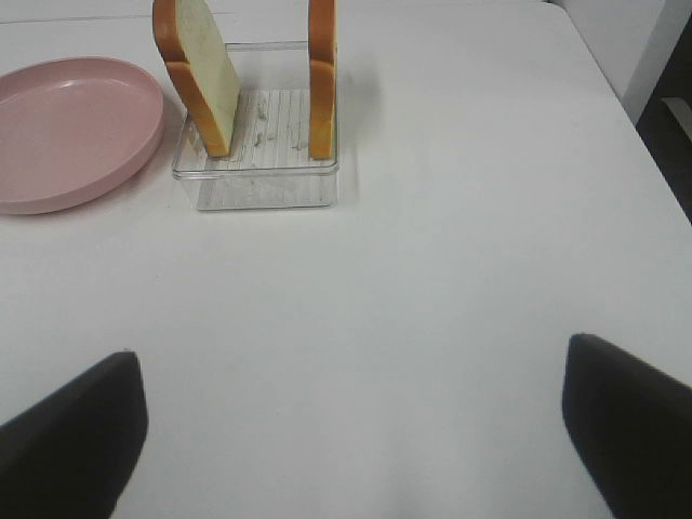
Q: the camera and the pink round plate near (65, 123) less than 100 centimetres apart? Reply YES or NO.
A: YES
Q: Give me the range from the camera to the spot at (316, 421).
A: 33.8 centimetres
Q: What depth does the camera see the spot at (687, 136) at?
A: 167.1 centimetres
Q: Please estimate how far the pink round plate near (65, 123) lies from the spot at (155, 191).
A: 13.6 centimetres
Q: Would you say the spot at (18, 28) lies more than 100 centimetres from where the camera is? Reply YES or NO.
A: NO
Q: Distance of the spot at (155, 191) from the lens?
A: 47.4 centimetres
